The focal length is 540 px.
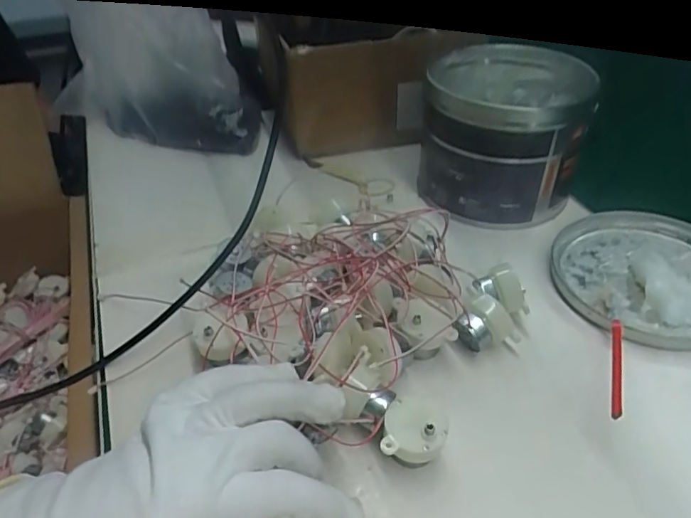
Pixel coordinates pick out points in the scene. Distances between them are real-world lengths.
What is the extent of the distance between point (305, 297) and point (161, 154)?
30.2 cm

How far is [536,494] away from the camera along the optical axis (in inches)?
10.50

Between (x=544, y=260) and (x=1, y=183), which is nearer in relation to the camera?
(x=544, y=260)

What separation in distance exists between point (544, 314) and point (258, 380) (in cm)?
19.2

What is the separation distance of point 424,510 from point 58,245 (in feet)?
1.80

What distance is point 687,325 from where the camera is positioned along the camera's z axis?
0.35 metres

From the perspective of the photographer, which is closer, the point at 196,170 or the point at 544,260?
the point at 544,260

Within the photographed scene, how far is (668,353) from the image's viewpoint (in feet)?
1.09

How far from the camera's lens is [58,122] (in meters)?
0.59

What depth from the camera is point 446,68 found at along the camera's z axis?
0.47 metres

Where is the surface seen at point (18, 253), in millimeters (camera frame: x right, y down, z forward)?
(-384, -6, 638)

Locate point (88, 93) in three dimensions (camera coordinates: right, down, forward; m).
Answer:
(-0.267, -0.172, 0.566)

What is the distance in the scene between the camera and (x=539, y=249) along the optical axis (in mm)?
414

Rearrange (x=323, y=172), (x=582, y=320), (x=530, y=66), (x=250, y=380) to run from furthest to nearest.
(x=323, y=172) > (x=530, y=66) > (x=582, y=320) > (x=250, y=380)

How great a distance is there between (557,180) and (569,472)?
23.2cm

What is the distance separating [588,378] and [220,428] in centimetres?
20.8

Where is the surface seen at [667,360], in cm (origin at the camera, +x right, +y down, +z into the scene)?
(19.3, 6.1, 32.7)

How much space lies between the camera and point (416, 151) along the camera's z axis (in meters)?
0.54

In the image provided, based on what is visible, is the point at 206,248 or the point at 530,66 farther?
the point at 530,66

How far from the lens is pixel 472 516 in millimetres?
259

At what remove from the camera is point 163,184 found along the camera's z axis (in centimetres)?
55.1

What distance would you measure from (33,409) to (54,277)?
191mm

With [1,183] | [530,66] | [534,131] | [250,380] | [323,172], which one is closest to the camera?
[250,380]
